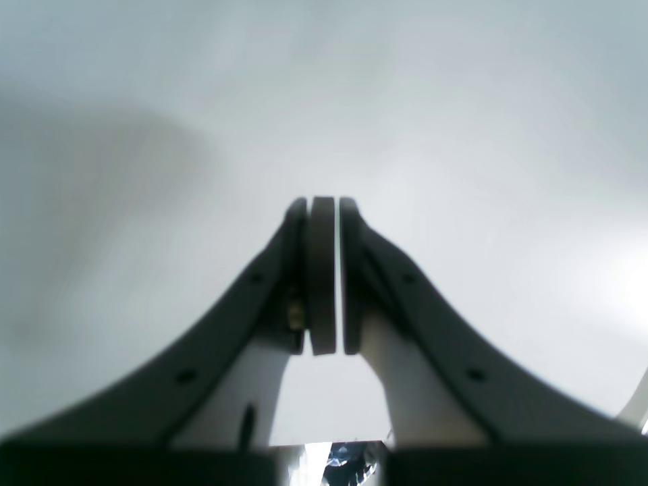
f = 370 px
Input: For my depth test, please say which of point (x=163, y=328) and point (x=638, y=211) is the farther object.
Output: Point (x=638, y=211) is farther.
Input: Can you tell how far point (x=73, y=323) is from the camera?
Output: About 0.169 m from the camera.
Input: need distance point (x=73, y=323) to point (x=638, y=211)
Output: The distance is about 0.367 m.
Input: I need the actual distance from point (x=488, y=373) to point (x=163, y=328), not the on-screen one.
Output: 0.163 m
